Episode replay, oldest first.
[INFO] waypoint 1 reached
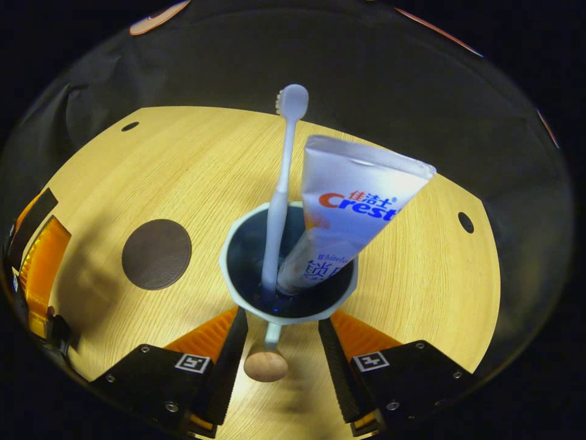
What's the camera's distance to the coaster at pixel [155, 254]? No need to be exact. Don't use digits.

eighteen centimetres

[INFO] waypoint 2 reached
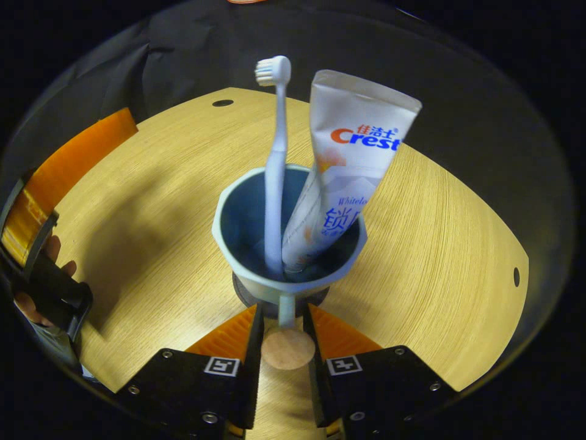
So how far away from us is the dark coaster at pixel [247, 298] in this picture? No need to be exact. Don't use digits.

sixteen centimetres

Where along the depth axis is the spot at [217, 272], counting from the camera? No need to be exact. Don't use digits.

nineteen centimetres

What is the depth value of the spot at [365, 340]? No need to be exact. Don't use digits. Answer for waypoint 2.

eight centimetres

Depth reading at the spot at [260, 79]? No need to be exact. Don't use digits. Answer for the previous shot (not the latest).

twenty-eight centimetres

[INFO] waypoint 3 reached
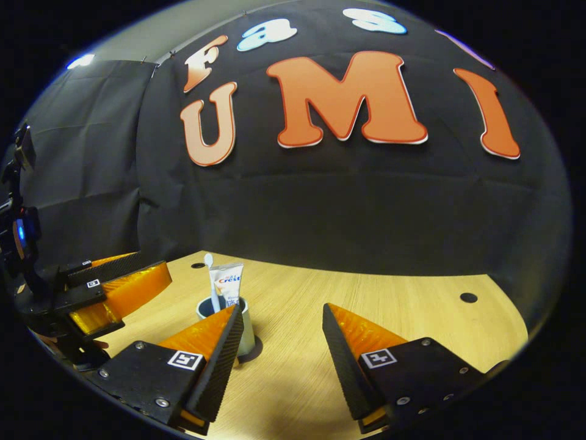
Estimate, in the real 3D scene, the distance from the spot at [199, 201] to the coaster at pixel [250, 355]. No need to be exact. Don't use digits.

fifty-four centimetres

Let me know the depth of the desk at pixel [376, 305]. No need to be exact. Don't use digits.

thirty-seven centimetres

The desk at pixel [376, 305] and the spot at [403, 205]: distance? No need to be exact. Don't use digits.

twenty-five centimetres

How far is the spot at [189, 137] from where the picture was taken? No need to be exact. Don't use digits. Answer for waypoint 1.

thirty centimetres

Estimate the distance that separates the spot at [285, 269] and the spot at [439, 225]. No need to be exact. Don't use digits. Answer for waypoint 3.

forty-four centimetres

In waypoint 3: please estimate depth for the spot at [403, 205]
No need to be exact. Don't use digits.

thirty-four centimetres

